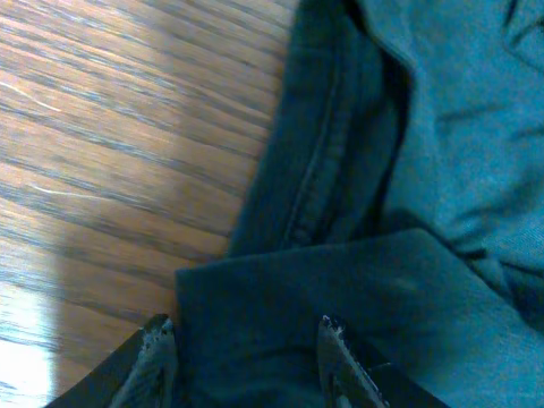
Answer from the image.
How far are the tips of the gripper jaws from the bluer garment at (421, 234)?
I'd put it at 5.6 centimetres.

